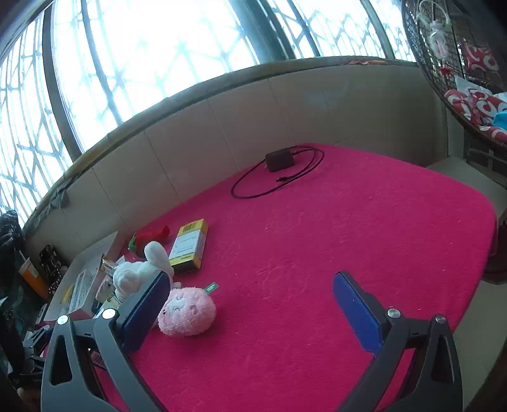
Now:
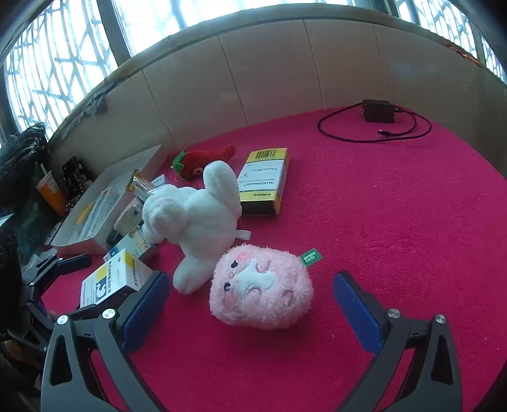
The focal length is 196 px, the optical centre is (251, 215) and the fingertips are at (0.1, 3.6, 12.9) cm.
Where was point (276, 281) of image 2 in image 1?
[186, 302]
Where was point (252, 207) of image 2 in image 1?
[181, 267]
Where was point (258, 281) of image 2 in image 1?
[177, 304]
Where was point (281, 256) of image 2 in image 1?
[190, 289]
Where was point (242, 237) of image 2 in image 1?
[176, 286]
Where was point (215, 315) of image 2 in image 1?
[162, 330]
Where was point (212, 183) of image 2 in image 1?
[150, 256]
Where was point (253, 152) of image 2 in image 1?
[181, 228]
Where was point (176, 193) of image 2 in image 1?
[131, 266]
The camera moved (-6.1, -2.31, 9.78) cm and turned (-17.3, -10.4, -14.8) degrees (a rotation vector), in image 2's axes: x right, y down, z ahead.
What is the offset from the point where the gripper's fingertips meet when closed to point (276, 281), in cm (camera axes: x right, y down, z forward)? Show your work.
Same point in image 1: (186, 302)
Lens distortion: too large to triangulate
Depth by eye ≈ 11.1 cm
Right of the camera ≈ 1.5 cm
Down from the camera ≈ 3.9 cm
From the fingertips = (right, down, depth) - fingertips = (1.5, 3.9, 11.1) - (0.1, 3.6, 12.9) = (1.4, 0.3, -1.8) cm
Would closing now pinch that exact spot? yes
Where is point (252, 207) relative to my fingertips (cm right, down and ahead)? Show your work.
Same point in image 1: (181, 267)
Lens distortion: too large to triangulate
Depth by eye ≈ 21.1 cm
Right of the camera = (x - centre x) · depth / focal length = (252 - 251) · 21.1 / 196 = 0.1 cm
Down from the camera = (y - centre y) · depth / focal length = (207 - 215) · 21.1 / 196 = -0.9 cm
From the fingertips = (right, down, depth) - fingertips = (0.1, -0.9, 21.1) - (0.1, 3.6, 12.9) = (0.0, -4.5, 8.2) cm
Would closing now pinch that exact spot? no
